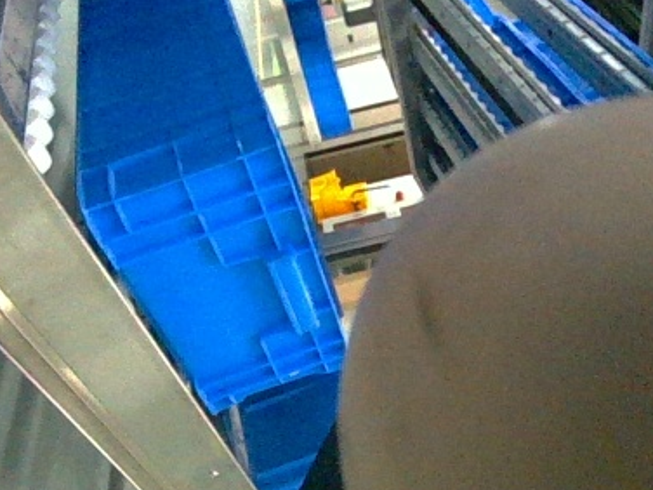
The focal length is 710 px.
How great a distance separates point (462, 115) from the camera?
100.8cm

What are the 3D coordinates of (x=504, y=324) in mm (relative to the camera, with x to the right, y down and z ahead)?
(17, 8, 67)

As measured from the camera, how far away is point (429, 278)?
0.074m

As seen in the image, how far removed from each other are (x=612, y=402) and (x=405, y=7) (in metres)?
1.154

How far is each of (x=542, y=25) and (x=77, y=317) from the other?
515 mm

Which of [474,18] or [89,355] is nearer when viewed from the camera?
[89,355]

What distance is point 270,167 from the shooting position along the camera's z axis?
0.554 m

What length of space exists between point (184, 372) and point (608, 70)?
462mm

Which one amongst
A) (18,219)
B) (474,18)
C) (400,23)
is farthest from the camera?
(400,23)

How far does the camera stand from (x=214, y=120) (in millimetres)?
588

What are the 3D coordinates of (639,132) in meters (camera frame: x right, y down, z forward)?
(0.032, -0.012, 0.070)

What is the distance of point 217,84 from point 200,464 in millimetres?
334

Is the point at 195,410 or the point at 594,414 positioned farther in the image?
the point at 195,410

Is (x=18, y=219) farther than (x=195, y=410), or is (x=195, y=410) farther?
(x=195, y=410)

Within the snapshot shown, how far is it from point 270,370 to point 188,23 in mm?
373

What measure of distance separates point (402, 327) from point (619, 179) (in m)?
0.027

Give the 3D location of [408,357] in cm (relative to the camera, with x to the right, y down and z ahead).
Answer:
(0.9, 1.2, 7.4)

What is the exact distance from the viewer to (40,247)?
46.6 cm

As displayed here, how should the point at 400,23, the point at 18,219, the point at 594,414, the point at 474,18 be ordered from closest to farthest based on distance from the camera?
the point at 594,414
the point at 18,219
the point at 474,18
the point at 400,23

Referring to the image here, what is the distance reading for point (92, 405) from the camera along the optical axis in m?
0.549

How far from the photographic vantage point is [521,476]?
64 mm

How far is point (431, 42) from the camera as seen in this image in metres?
1.086

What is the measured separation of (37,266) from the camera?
472 mm
